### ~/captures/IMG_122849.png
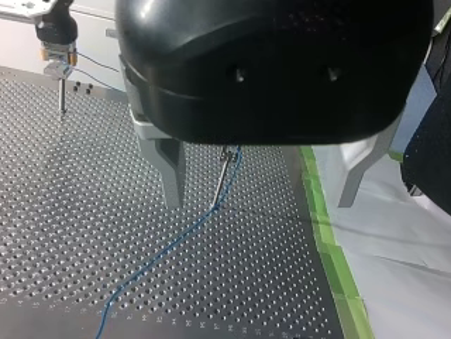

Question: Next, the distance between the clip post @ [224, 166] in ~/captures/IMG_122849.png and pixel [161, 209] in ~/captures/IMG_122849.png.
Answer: Approx. 0.138 meters

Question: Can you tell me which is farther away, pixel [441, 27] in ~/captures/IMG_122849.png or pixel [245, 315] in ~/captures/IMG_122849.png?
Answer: Pixel [441, 27] in ~/captures/IMG_122849.png

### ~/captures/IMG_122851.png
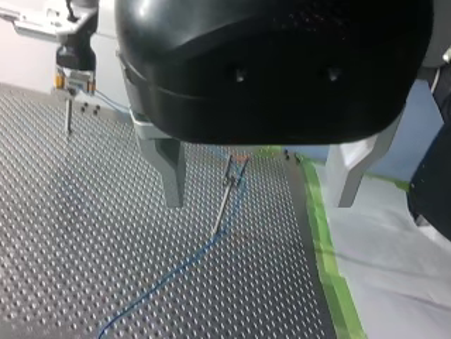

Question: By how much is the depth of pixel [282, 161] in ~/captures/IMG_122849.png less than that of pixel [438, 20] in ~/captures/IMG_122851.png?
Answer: 0.419 meters

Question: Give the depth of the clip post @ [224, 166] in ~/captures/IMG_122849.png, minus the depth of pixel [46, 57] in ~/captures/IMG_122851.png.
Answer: -0.718 meters

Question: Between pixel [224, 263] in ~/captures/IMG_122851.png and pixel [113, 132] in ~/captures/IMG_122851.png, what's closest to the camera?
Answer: Pixel [224, 263] in ~/captures/IMG_122851.png

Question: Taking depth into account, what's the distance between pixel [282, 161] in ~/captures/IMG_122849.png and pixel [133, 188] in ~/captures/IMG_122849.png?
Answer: Approx. 0.377 meters

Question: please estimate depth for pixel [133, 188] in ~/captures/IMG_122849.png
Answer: Approx. 0.789 meters

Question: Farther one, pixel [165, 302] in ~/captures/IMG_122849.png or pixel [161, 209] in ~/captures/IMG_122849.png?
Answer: Pixel [161, 209] in ~/captures/IMG_122849.png

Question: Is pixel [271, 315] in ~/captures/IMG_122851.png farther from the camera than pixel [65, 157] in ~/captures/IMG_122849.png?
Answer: No

